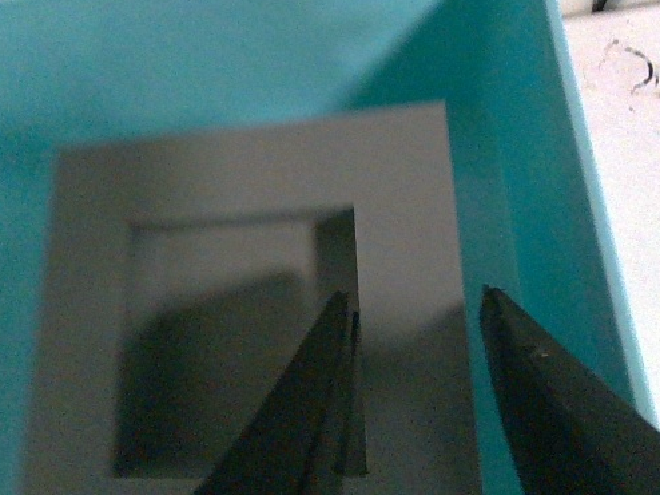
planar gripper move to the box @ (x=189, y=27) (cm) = left by 7 and up by 2
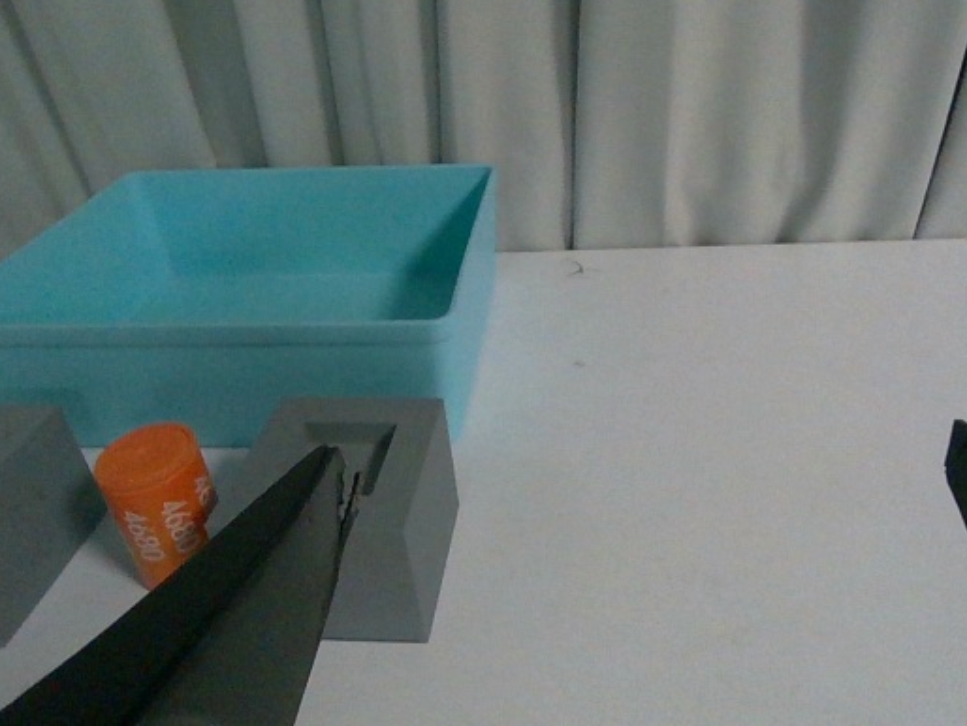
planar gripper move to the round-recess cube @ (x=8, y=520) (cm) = left by 28 and down by 22
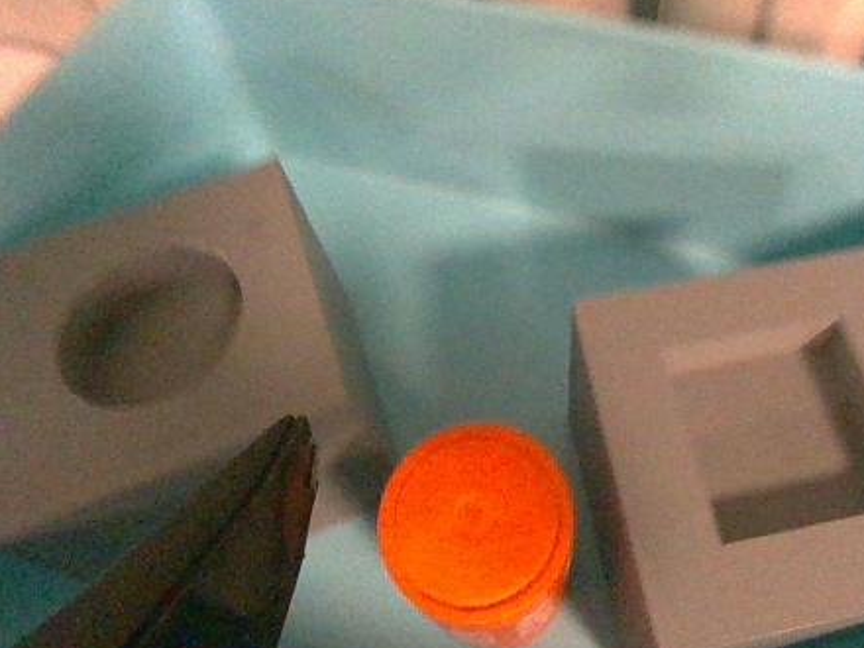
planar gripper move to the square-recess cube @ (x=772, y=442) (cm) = right by 5 and down by 7
